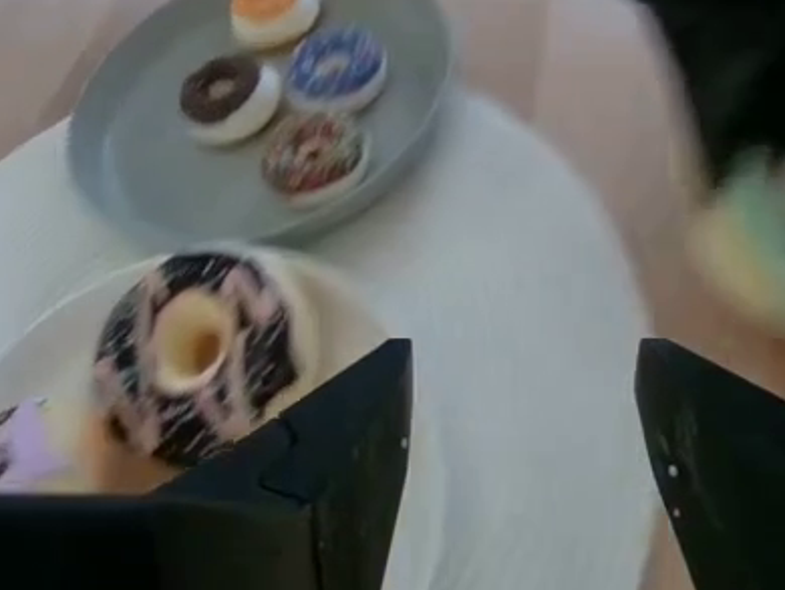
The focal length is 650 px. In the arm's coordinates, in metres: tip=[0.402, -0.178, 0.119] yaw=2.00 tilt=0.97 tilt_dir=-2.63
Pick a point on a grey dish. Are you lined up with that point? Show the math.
Grey dish: pixel (143, 150)
Going straight down, the gripper lands at: (531, 533)
Offset right in the picture: about -0.181 m
Offset up in the picture: about 0.188 m
Picture right, in the arm's axes = (cos(yaw), sin(yaw)) = (cos(2.00), sin(2.00)) = (-0.416, 0.909)
Picture up, in the arm's axes = (-sin(yaw), cos(yaw)) = (-0.909, -0.416)
Move = offset right * picture right + offset up * picture up = -0.181 * (-0.416, 0.909) + 0.188 * (-0.909, -0.416) = (-0.096, -0.243) m
Target = tip + move = (0.402, -0.178) + (-0.096, -0.243) = (0.306, -0.421) m
Length of the move = sqrt((-0.096)^2 + (-0.243)^2) = 0.261 m
Lined up (within 0.02 m)? 0.261 >= 0.02, so no
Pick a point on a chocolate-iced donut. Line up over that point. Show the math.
Chocolate-iced donut: pixel (192, 361)
Going straight down, the gripper lands at: (531, 533)
Offset right in the picture: about -0.115 m
Offset up in the picture: about 0.057 m
Picture right, in the arm's axes = (cos(yaw), sin(yaw)) = (cos(2.00), sin(2.00)) = (-0.416, 0.909)
Picture up, in the arm's axes = (-sin(yaw), cos(yaw)) = (-0.909, -0.416)
Move = offset right * picture right + offset up * picture up = -0.115 * (-0.416, 0.909) + 0.057 * (-0.909, -0.416) = (-0.004, -0.128) m
Target = tip + move = (0.402, -0.178) + (-0.004, -0.128) = (0.398, -0.306) m
Length of the move = sqrt((-0.004)^2 + (-0.128)^2) = 0.128 m
Lined up before moving (within 0.02 m)? 0.128 >= 0.02, so no
